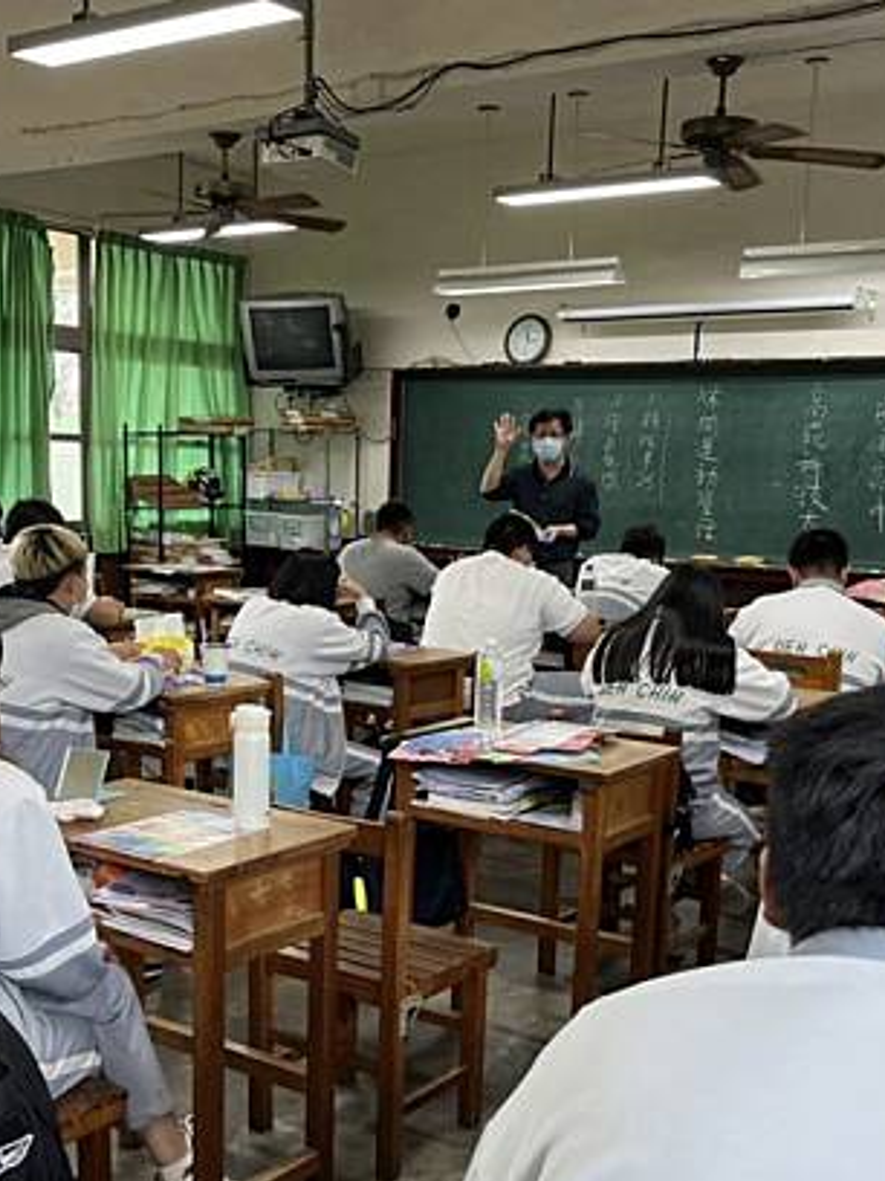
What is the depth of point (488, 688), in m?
3.827
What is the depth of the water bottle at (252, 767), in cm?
253.7
